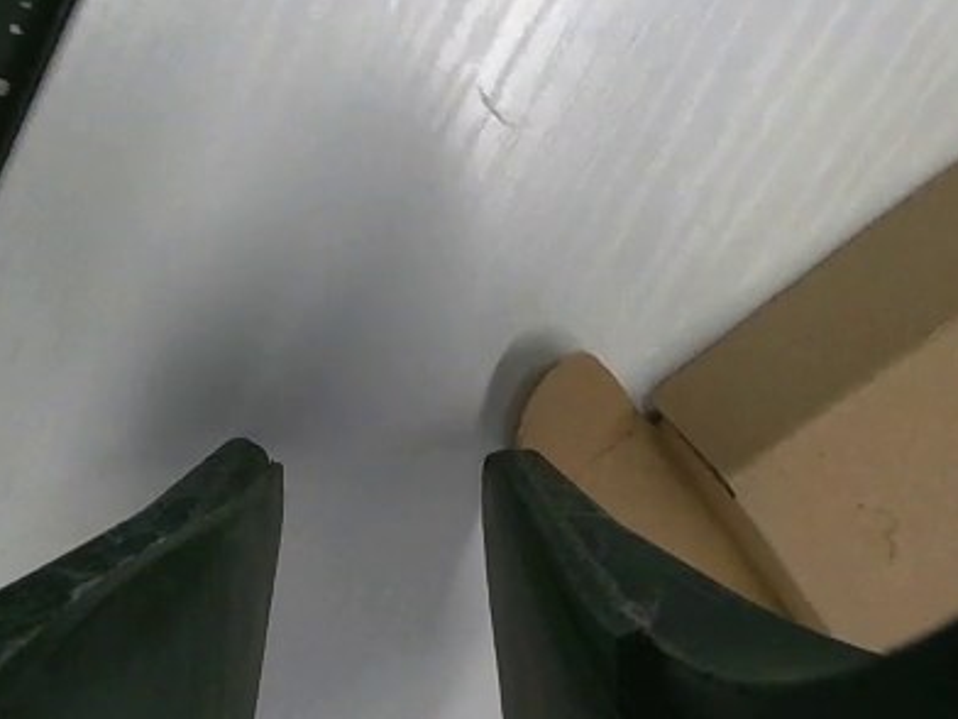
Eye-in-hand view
Query: Would you say the box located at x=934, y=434 is less than 200 mm from the gripper's fingertips?
Result: Yep
